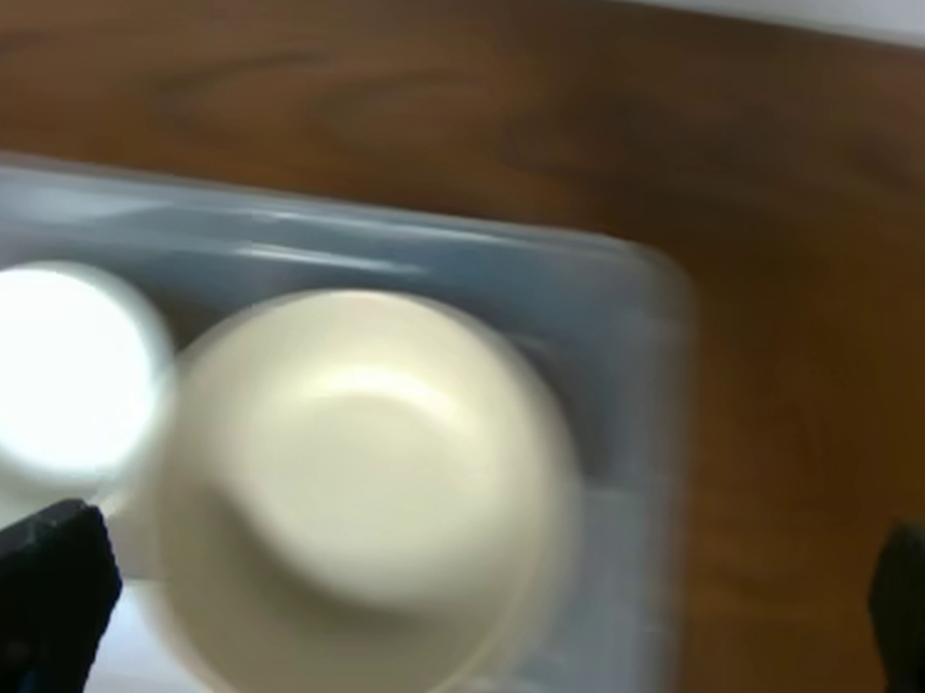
1. Advance the TCP 54 centimeters along its approach direction: would it remain short of the white bowl at 358,498? Answer in JSON.
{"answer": false}
2. Where does the white bowl at 358,498 sit laterally compared with the fingertips, in cm? Answer in JSON. Use signs: + is right.
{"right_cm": -5.8}
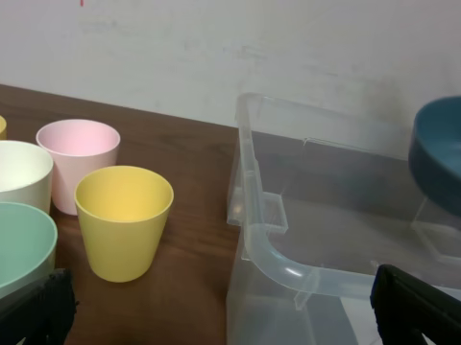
3. Advance the TCP 10 centimeters along its approach direction: would it remain short of the yellow cup at 124,195? Answer in JSON.
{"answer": true}
4. Where does the yellow cup at 124,195 sit laterally compared with the fingertips, in cm? Answer in JSON. Count right as positive.
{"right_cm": -8.7}
